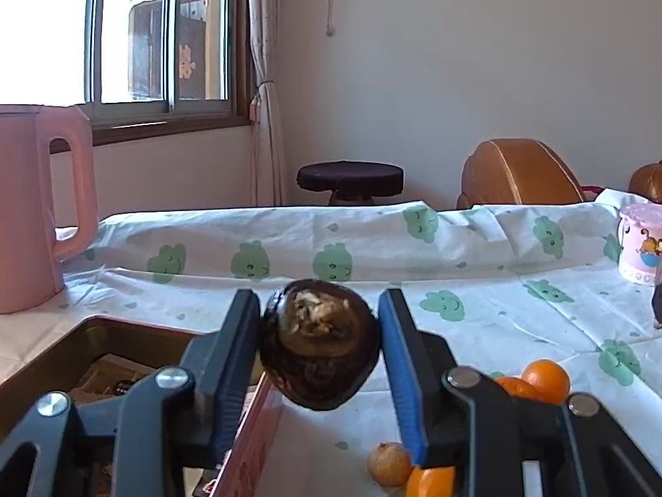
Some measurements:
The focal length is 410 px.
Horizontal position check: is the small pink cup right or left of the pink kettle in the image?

Right.

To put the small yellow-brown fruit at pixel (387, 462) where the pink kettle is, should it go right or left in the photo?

Left.

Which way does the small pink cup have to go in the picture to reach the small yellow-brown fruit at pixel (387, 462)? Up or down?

Down.

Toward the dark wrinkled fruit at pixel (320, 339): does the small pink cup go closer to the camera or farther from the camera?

Closer.

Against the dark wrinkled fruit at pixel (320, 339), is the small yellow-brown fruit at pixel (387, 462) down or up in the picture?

Down.

